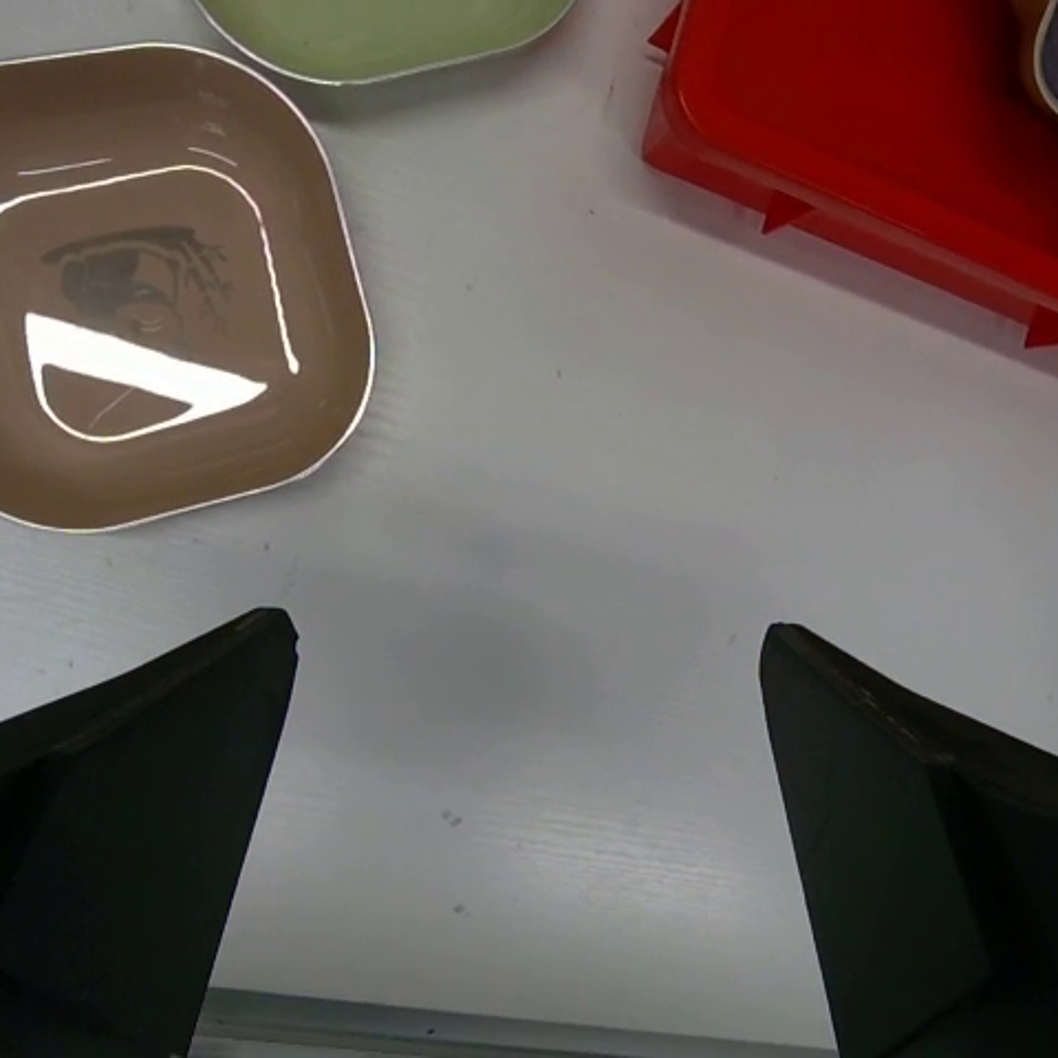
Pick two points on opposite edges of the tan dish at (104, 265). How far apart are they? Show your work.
Physical span ≈ 14.2 cm
Opposite edges: (50, 57), (167, 512)
Span in the image = √((167 - 50)² + (512 - 57)²) = 470 px
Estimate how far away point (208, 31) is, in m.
0.300
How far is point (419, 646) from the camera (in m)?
0.343
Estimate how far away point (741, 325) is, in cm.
36.7
